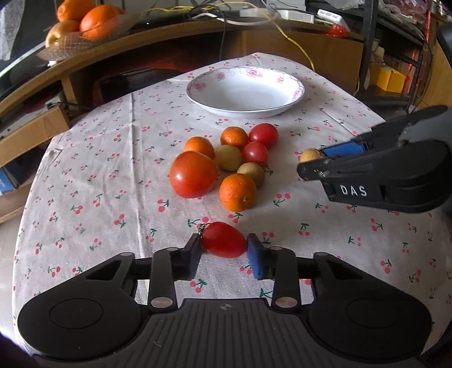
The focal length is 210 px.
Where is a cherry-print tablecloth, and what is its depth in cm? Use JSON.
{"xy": [93, 158], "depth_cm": 25.4}
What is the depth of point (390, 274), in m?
0.135
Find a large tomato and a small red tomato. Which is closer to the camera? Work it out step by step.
Large tomato: pixel (193, 174), depth: about 17.8 cm
Small red tomato: pixel (224, 239), depth: about 14.2 cm
Depths: 14.2 < 17.8
Answer: small red tomato
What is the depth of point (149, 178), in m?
0.222
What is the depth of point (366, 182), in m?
0.088
